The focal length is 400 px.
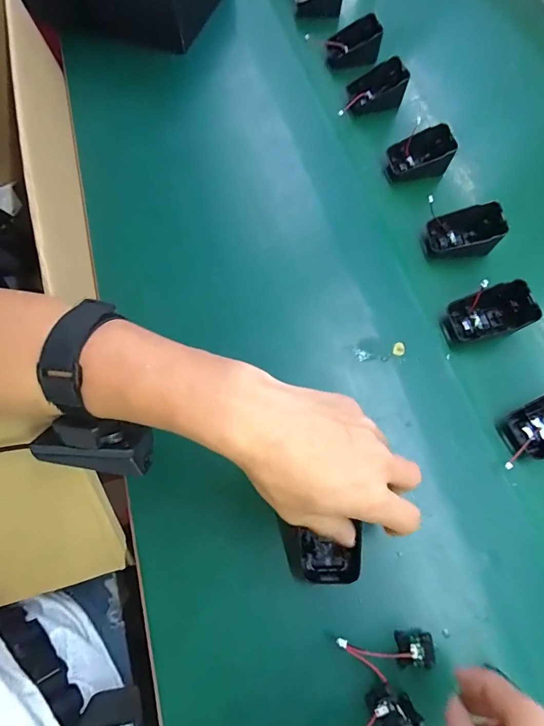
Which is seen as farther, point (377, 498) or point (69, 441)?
point (69, 441)

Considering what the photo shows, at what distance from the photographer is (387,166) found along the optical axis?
0.463 m

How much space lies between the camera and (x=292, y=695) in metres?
0.279

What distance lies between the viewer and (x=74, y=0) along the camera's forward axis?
490 mm

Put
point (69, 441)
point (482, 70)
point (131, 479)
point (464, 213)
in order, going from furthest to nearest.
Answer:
1. point (482, 70)
2. point (464, 213)
3. point (131, 479)
4. point (69, 441)

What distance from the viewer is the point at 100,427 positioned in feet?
0.778

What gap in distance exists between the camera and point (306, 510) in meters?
0.225

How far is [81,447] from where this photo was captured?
0.244m

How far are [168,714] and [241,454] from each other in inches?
8.19

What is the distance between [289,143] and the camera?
0.490 metres

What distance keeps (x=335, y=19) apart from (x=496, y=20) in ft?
2.292

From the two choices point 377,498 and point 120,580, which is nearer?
point 377,498

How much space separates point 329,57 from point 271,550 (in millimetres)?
603

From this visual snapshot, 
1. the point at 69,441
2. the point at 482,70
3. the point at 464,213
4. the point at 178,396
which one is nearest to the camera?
the point at 178,396

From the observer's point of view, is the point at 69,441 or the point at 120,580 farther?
the point at 120,580

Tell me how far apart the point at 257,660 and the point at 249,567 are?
2.34 inches

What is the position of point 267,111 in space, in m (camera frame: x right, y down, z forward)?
(-0.006, -0.311, 0.493)

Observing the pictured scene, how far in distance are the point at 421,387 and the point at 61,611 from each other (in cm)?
39.6

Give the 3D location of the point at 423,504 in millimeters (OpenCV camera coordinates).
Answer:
(120, 113, 317)

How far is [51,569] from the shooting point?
0.336m

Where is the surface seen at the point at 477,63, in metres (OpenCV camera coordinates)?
(0.544, -0.795, 1.057)

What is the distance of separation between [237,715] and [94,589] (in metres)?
0.203

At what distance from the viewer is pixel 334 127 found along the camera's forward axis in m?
0.495
